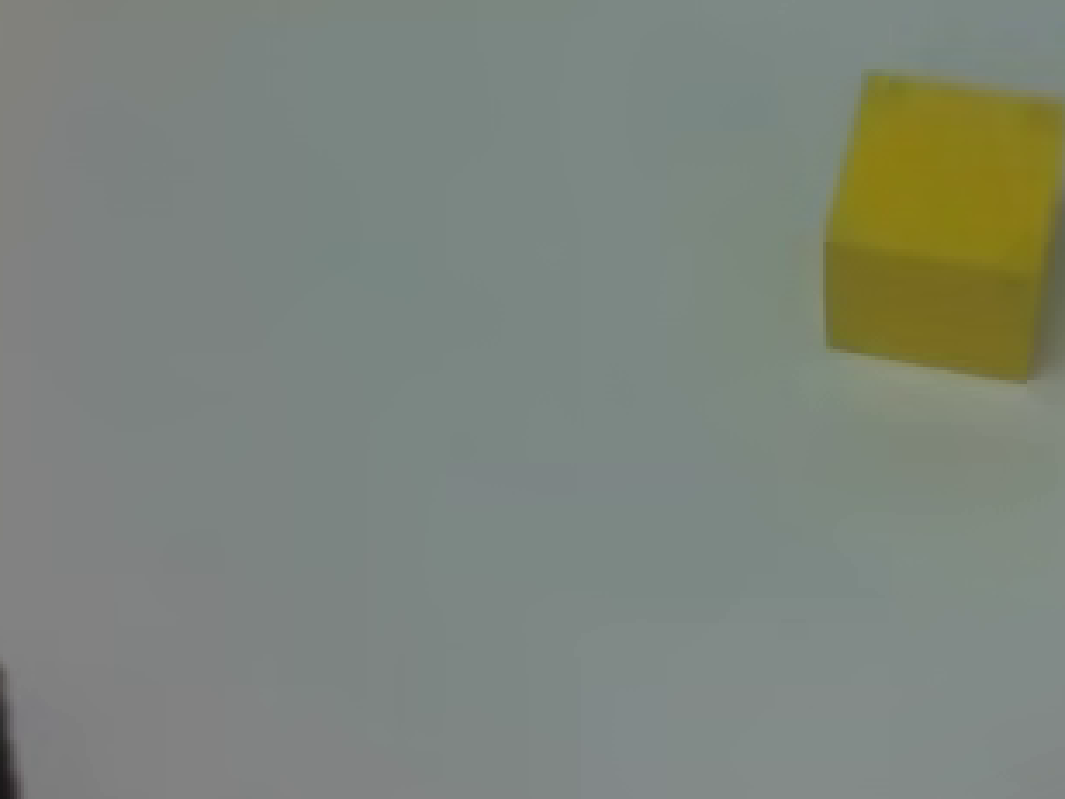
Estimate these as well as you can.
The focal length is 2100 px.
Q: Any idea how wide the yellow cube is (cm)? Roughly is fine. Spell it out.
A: Four centimetres
